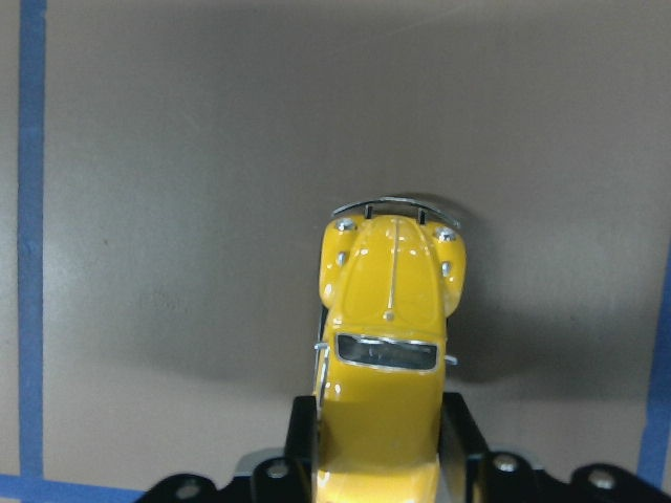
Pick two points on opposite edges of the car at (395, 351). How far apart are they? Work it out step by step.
Actual size ≈ 4.1 cm
Edges: (315, 348), (445, 354)
Size in the image = √((445 - 315)² + (354 - 348)²) = 130 px
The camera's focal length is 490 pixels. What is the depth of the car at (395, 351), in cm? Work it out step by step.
Depth = focal length × actual size / size in the image = 490 × 4.1 / 130 = 15.5 cm
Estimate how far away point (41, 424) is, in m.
0.19
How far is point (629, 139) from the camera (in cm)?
17.0
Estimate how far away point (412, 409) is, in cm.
14.1
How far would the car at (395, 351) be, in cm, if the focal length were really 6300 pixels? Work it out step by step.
Depth = focal length × actual size / size in the image = 6300 × 4.1 / 130 = 198.7 cm
